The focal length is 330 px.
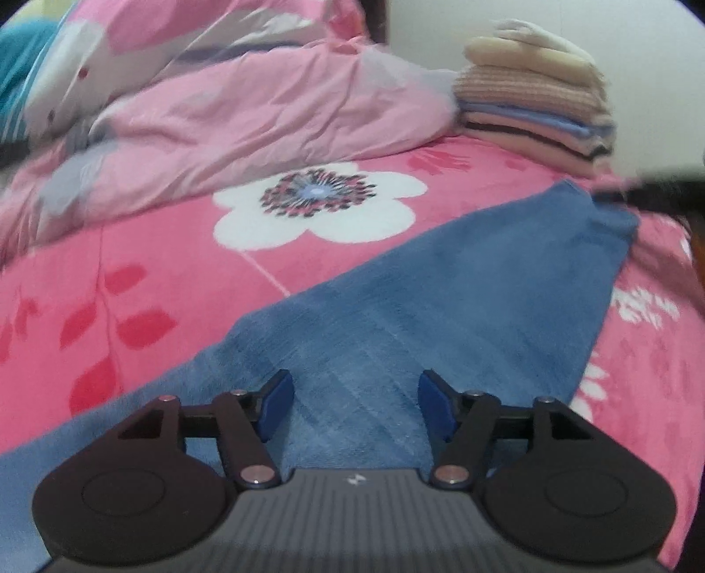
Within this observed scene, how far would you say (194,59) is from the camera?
1.304ft

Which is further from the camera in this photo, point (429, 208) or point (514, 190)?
point (514, 190)

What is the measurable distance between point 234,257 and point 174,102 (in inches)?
13.39

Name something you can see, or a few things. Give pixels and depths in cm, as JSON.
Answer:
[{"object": "bed", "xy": [131, 264], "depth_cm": 27.0}, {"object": "blue garment", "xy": [440, 308], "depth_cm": 19.5}]

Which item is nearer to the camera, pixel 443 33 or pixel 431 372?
pixel 431 372

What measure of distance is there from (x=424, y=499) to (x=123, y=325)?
250 millimetres

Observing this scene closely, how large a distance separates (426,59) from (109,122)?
5.522 ft

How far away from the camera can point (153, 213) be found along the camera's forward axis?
34.3 centimetres

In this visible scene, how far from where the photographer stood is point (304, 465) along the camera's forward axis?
0.407 ft

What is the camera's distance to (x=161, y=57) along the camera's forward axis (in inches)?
14.47

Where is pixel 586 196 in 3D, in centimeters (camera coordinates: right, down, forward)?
(31.3, -14.2, 35.0)

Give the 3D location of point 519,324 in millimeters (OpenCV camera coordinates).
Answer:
(98, 14, 180)

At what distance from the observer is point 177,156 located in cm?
36.7

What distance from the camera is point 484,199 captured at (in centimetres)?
34.8

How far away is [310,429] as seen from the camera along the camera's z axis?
139mm

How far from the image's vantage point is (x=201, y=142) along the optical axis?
1.302ft

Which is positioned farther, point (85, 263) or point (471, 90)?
point (471, 90)

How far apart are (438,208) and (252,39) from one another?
45.4 centimetres
